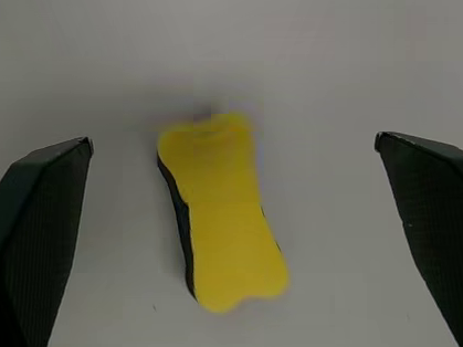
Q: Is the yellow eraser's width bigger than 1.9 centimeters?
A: Yes
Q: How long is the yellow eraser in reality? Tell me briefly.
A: The maximum extent of the yellow eraser is roughly 6.7 centimeters.
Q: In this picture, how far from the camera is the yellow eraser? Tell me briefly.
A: Measured from the camera, the yellow eraser is 16.0 centimeters away.
